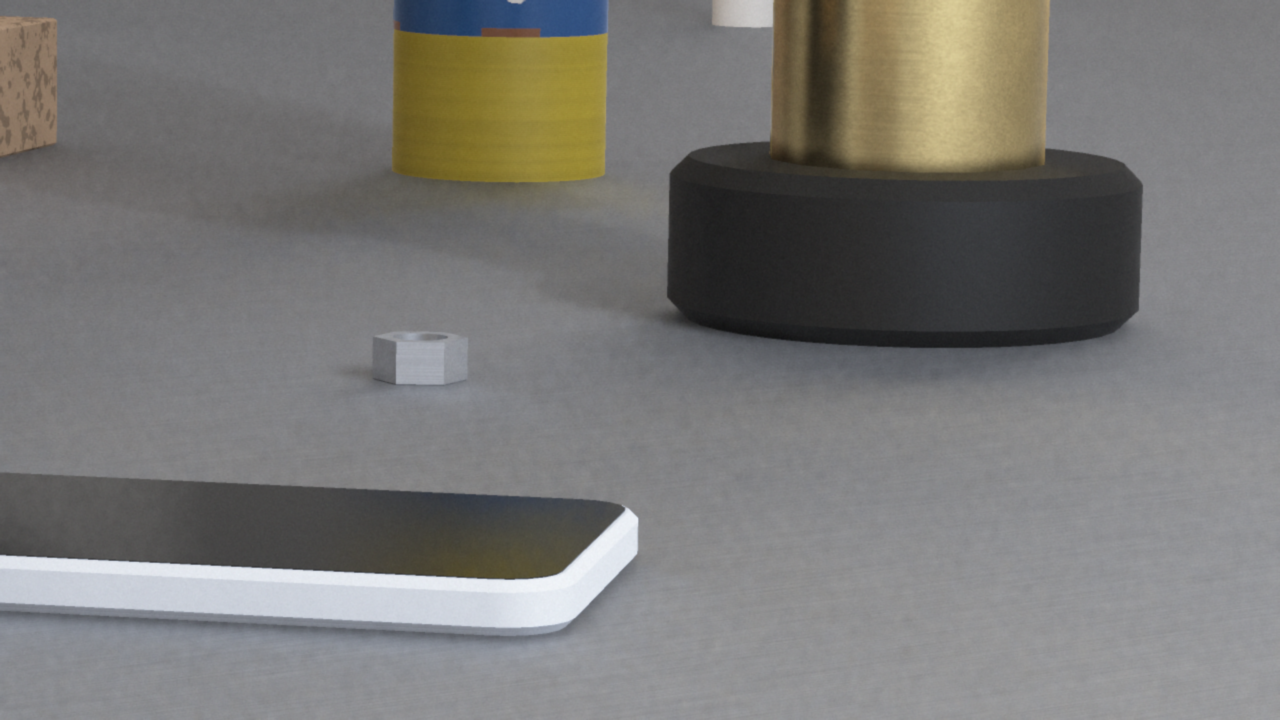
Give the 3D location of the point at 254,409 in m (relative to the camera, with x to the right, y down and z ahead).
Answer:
(-0.072, 0.009, 0.910)

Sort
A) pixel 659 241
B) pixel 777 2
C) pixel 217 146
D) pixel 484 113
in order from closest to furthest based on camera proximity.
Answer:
1. pixel 777 2
2. pixel 659 241
3. pixel 484 113
4. pixel 217 146

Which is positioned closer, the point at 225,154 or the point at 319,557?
the point at 319,557

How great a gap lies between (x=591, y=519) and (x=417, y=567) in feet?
0.17

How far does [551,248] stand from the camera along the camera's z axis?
3.896 feet

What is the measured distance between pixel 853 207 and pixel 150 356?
149 mm

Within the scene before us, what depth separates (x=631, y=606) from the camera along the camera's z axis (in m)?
0.72

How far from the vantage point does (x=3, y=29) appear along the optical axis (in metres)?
1.39

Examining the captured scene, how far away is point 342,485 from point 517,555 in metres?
0.12

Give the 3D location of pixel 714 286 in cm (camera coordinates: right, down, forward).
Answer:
(1.6, -1.6, 103.2)

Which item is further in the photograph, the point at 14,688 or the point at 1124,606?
the point at 1124,606

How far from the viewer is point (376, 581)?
695mm

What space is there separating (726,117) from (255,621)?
888mm

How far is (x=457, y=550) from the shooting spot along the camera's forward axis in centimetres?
71.5

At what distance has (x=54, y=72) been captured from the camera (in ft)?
4.68

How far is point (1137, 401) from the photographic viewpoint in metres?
0.94

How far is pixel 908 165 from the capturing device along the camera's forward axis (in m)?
1.03
